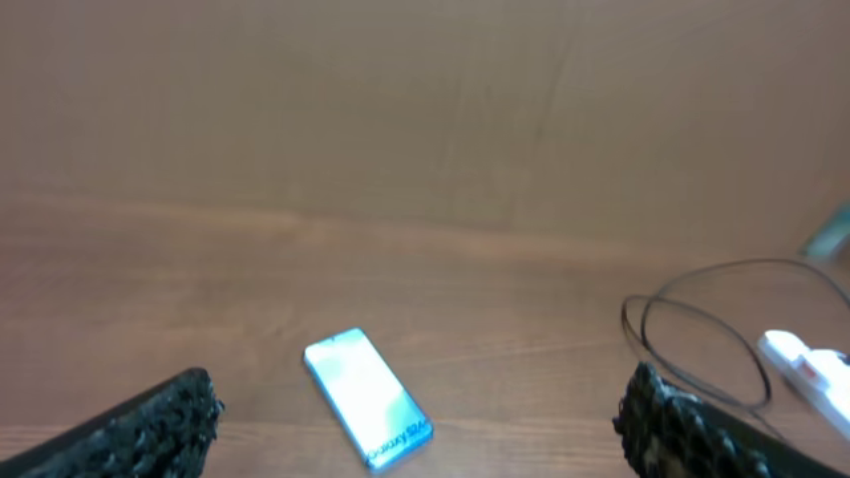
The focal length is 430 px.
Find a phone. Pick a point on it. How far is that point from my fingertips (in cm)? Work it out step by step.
Where the fingertips would meet: pixel (421, 392), depth: about 9.5 cm
Phone: pixel (388, 425), depth: about 42.7 cm
Ahead = object depth - fingertip depth = 42.7 - 9.5 = 33.2 cm
Right of the fingertips: about -3.6 cm
Down from the fingertips: about 15.0 cm
Distance = sqrt(ahead^2 + right^2 + down^2) = sqrt(33.2^2 + (-3.6)^2 + 15.0^2) = 36.6 cm
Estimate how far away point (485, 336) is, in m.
0.557
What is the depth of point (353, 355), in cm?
48.7
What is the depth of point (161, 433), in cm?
7.7
